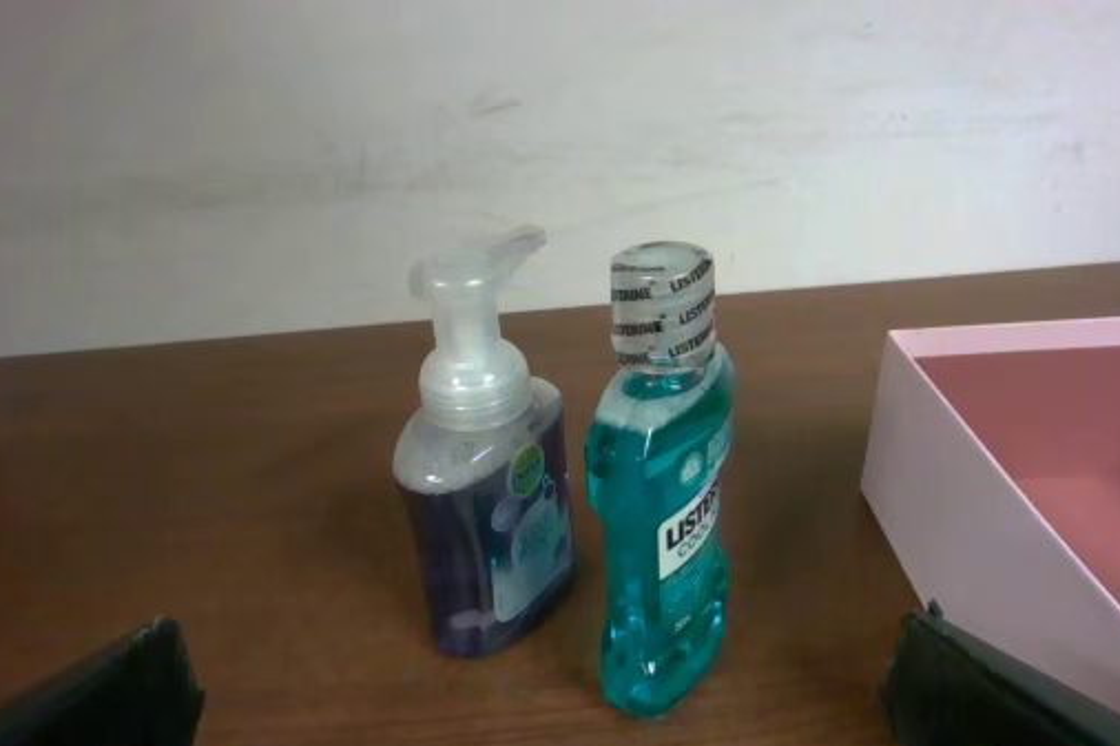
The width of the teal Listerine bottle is four centimetres.
